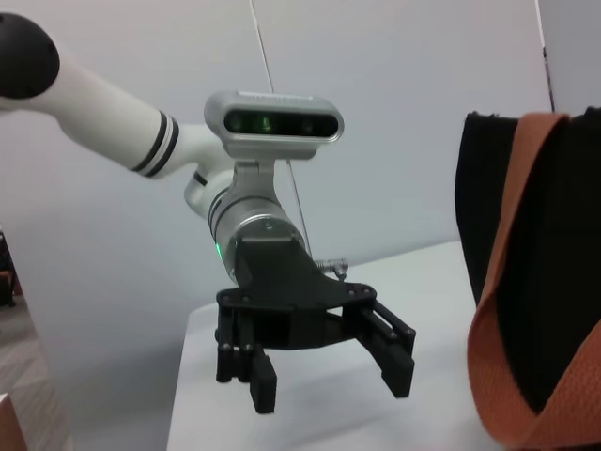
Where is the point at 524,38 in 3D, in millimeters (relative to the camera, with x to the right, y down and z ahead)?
(318, -275, 841)

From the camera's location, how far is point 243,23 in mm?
773

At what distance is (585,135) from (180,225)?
651 millimetres

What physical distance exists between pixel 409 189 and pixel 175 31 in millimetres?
397

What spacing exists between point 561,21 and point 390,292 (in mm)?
466

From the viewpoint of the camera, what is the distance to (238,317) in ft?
1.100

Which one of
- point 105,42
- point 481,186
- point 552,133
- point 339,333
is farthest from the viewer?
point 105,42

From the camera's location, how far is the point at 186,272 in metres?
0.823

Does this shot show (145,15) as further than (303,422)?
Yes

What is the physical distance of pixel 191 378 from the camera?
59.8 centimetres

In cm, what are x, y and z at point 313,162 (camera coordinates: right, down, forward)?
(0.9, -9.4, 81.8)

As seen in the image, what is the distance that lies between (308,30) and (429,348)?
1.544 feet

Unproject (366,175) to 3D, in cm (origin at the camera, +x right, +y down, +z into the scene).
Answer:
(8.8, -7.6, 83.5)

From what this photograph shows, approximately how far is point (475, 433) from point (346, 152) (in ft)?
1.618

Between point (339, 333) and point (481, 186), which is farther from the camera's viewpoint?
point (339, 333)

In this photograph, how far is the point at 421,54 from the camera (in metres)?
0.819

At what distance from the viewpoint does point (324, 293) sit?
35.8 cm

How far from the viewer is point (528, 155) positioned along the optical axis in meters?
0.249

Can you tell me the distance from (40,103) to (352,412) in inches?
13.30

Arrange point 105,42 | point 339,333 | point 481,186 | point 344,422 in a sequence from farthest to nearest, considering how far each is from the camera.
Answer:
point 105,42
point 344,422
point 339,333
point 481,186

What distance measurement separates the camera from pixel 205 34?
0.767 meters

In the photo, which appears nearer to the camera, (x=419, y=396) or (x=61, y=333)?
(x=419, y=396)

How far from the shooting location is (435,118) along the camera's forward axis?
0.839m
